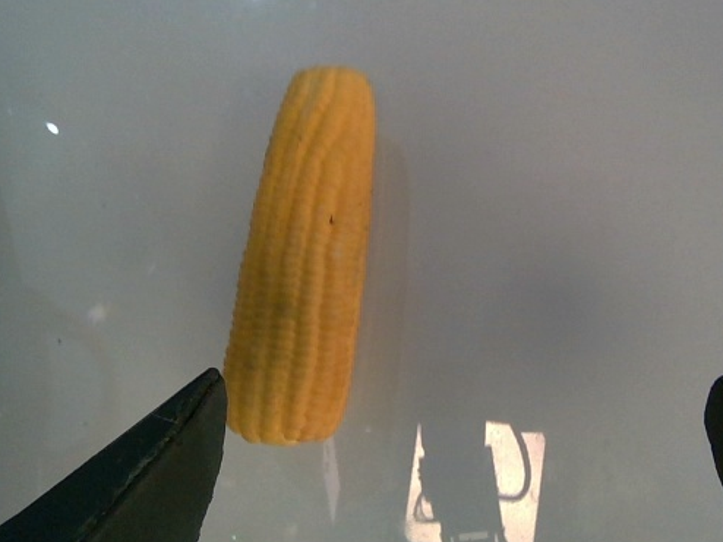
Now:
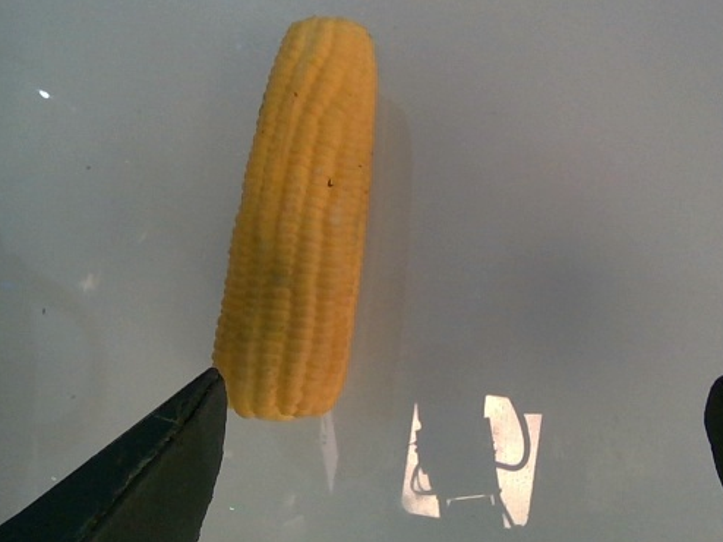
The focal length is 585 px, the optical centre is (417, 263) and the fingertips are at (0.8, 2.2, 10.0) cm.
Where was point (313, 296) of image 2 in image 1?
[316, 326]
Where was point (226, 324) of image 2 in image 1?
[233, 353]
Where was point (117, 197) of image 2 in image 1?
[129, 230]
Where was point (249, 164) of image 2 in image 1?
[256, 203]
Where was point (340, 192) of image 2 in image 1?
[341, 229]
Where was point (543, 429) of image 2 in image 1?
[544, 452]
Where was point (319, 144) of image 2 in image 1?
[322, 184]
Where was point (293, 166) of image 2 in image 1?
[297, 204]
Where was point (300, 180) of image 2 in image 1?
[304, 218]
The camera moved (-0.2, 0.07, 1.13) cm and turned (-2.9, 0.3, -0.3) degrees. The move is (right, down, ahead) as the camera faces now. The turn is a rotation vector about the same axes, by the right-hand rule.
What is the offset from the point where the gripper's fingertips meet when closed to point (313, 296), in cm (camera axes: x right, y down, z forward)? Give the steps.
In image 1: (316, 326)
Lens distortion: small
With the camera's turn undone = (316, 326) rotated by (2.9, -0.3, 0.3) degrees = (313, 296)
Parallax in x = 313 - 313 = 0 px, too small to triangulate
Depth by eye ≈ 20.3 cm
Right of the camera = (x - centre x) × depth / focal length = (313 - 417) × 20.3 / 585 = -3.6 cm
Down from the camera = (y - centre y) × depth / focal length = (296 - 263) × 20.3 / 585 = 1.1 cm
From the fingertips = (right, down, depth) - fingertips = (-3.6, 1.1, 20.3) - (0.8, 2.2, 10.0) = (-4.4, -1.1, 10.3) cm
Between the fingers? no
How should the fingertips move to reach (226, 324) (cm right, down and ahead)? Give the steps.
In image 1: (233, 353)
Lens distortion: small
With the camera's turn undone = (233, 353) rotated by (2.9, -0.3, 0.3) degrees = (230, 322)
Parallax in x = 230 - 226 = 4 px, too small to triangulate
Depth by eye ≈ 20.5 cm
Right of the camera = (x - centre x) × depth / focal length = (226 - 417) × 20.5 / 585 = -6.7 cm
Down from the camera = (y - centre y) × depth / focal length = (324 - 263) × 20.5 / 585 = 2.1 cm
From the fingertips = (right, down, depth) - fingertips = (-6.7, 2.1, 20.5) - (0.8, 2.2, 10.0) = (-7.5, -0.1, 10.5) cm
Between the fingers? no
